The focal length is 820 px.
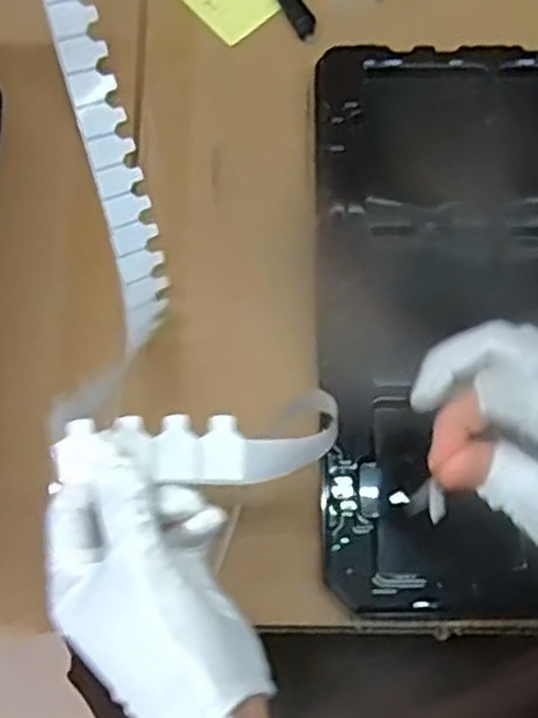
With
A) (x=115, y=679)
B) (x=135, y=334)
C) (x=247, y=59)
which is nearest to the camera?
(x=115, y=679)

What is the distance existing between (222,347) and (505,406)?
0.204m

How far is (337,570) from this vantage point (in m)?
0.437

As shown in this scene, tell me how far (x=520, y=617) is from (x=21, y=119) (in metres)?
0.435

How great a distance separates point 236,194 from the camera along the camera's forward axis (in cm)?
51.2

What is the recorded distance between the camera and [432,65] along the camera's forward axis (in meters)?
0.509

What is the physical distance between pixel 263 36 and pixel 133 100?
9.4 cm

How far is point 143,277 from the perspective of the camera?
1.633ft

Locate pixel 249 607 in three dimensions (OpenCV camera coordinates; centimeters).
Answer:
(-1.1, 14.1, 45.8)

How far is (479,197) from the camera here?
19.30 inches

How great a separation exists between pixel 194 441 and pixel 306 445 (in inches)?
1.96

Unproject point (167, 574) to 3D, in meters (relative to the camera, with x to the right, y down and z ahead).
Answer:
(-0.041, 0.086, 0.327)

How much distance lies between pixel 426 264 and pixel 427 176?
5.4cm

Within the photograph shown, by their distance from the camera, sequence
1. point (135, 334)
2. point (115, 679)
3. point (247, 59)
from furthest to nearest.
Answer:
point (247, 59) → point (135, 334) → point (115, 679)

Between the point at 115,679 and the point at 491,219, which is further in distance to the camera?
the point at 491,219

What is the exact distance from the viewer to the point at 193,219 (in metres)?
0.511

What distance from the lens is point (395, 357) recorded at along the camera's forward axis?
47.7 cm

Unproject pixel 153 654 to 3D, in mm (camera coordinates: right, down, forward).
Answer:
(-45, 116, 318)

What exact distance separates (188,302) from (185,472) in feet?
0.528

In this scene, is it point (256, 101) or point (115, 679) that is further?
point (256, 101)

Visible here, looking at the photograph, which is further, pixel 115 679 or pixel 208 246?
pixel 208 246

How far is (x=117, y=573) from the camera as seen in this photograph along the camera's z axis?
13.02 inches

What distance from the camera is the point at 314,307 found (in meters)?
0.490
